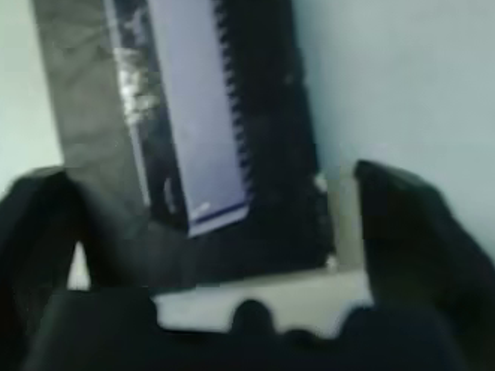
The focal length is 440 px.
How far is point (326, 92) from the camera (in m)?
0.111
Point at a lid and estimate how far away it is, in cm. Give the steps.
Position in the image: (186, 53)
Endpoints: (48, 83), (296, 40)
Apparent span = √((296 − 48)² + (83 − 40)²) = 252 px
True span ≈ 5.4 cm
Distance = focal length × true span ÷ apparent span = 440 × 5.4 ÷ 252 = 9.4 cm
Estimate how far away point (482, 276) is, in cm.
7.2
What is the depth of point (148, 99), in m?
0.092
